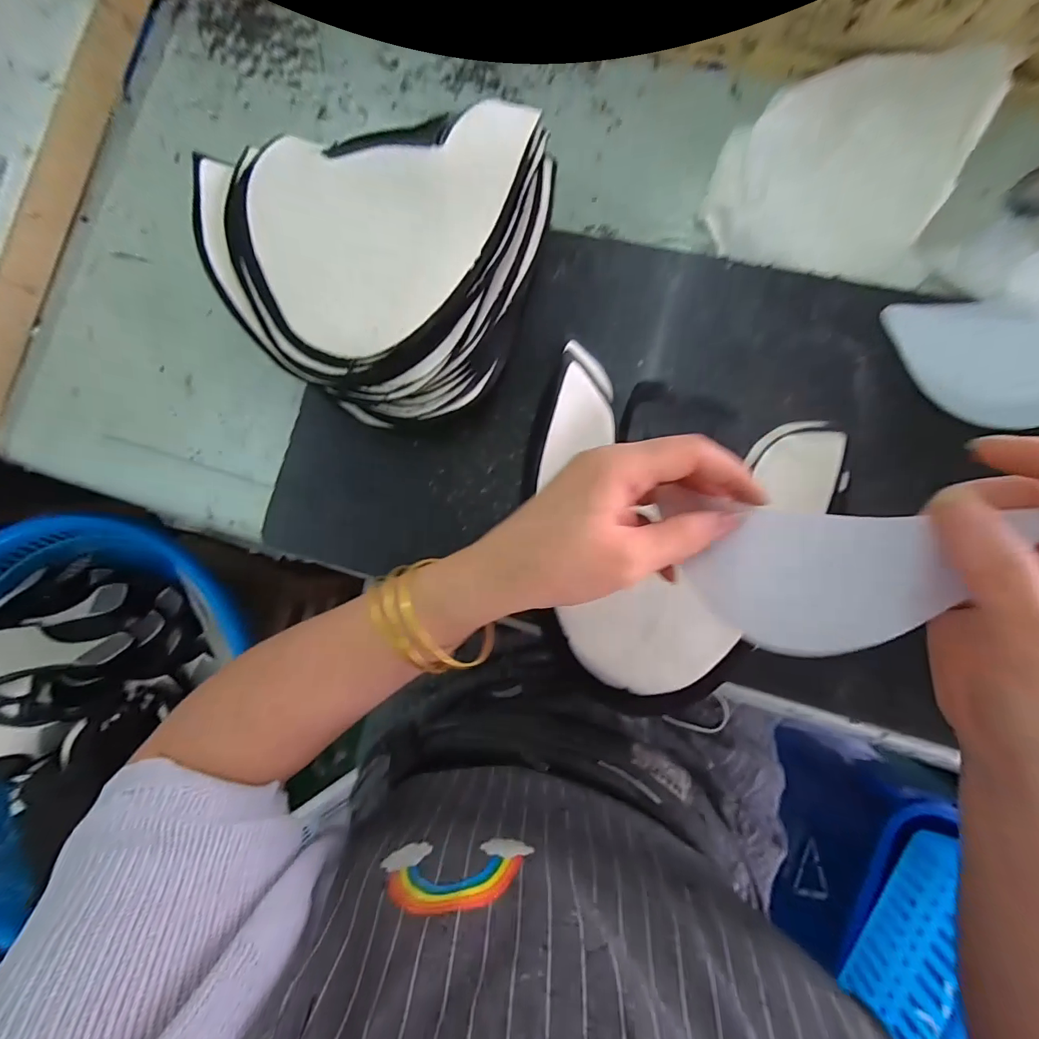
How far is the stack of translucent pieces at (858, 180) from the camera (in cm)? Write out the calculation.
Endpoints: (718, 251), (1015, 54)
True span ≈ 27.7 cm
Apparent span = √((1015 − 718)² + (251 − 54)²) = 356 px
Focal length ≈ 440 px
Depth = focal length × true span ÷ apparent span = 440 × 27.7 ÷ 356 = 34.2 cm
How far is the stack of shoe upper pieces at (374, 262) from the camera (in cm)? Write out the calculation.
Endpoints: (191, 218), (550, 218)
True span ≈ 25.1 cm
Apparent span = 550 − 191 = 359 px
Depth = focal length × true span ÷ apparent span = 440 × 25.1 ÷ 359 = 30.8 cm
